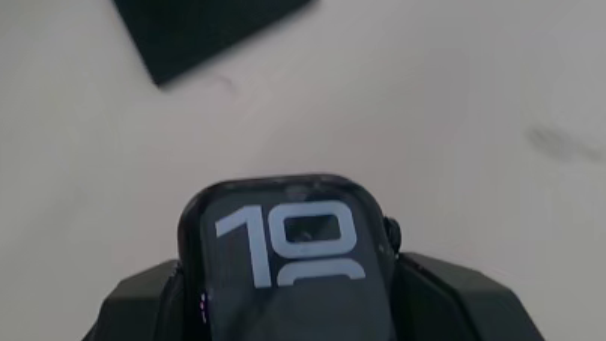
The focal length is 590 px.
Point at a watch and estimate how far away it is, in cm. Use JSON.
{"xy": [296, 325], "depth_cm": 8.8}
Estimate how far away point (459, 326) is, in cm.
7.3
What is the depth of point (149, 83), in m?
0.19
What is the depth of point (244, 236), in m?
0.10
